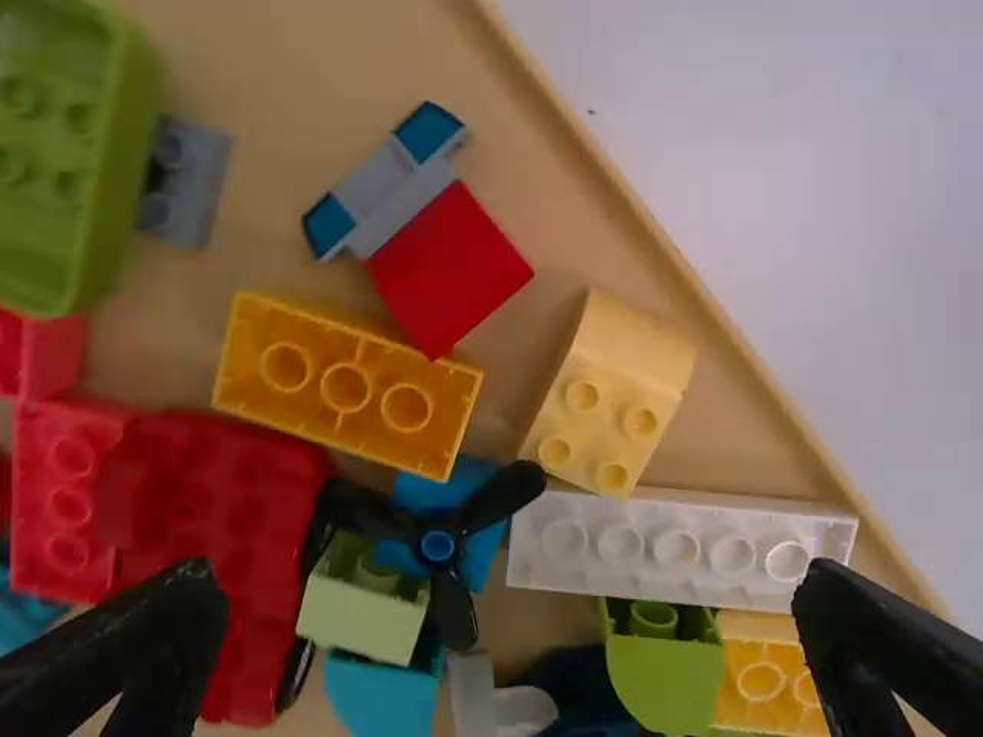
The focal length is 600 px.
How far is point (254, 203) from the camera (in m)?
0.166
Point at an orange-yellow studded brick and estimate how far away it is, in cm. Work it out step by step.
Position in the image: (344, 386)
Edges: (223, 342), (468, 423)
Apparent span = sqrt((468 - 223)**2 + (423 - 342)**2) = 258 px
Physical span ~ 6.6 cm
Distance = focal length * physical span / apparent span = 600 * 6.6 / 258 = 15.3 cm
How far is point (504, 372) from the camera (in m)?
0.175
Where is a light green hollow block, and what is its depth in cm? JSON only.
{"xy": [57, 168], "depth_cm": 14.6}
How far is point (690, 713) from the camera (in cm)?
16.6
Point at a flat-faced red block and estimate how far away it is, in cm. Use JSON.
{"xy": [449, 269], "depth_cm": 14.4}
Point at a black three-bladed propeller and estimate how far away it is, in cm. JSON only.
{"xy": [440, 545], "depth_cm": 16.3}
